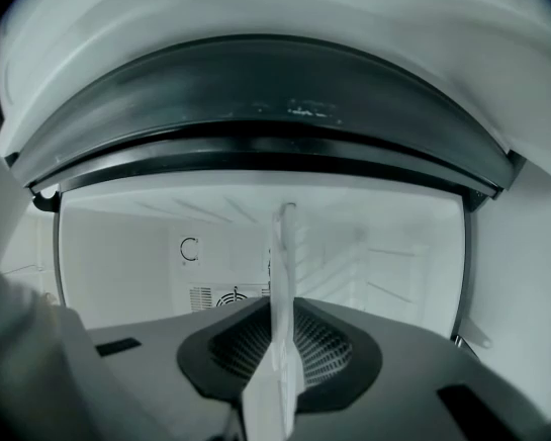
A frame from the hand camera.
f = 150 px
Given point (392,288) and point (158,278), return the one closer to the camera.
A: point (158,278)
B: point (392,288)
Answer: B
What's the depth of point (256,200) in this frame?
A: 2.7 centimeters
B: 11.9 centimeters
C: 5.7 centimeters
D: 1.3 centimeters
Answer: B
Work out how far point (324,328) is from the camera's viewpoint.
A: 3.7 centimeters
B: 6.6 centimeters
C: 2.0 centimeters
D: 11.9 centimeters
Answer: B
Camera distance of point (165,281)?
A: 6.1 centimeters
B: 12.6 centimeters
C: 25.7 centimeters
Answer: C
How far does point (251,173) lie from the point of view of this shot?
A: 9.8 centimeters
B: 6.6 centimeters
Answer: A
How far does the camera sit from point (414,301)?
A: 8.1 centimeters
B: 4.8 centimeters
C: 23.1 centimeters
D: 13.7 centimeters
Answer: D
